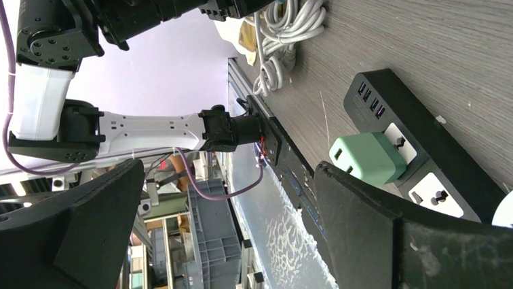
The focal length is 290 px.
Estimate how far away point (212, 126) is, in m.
0.599
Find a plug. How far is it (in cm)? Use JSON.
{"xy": [364, 154], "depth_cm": 23.2}
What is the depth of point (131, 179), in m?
0.131
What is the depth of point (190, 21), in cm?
79.9
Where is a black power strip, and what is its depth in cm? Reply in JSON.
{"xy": [383, 107], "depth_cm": 25.1}
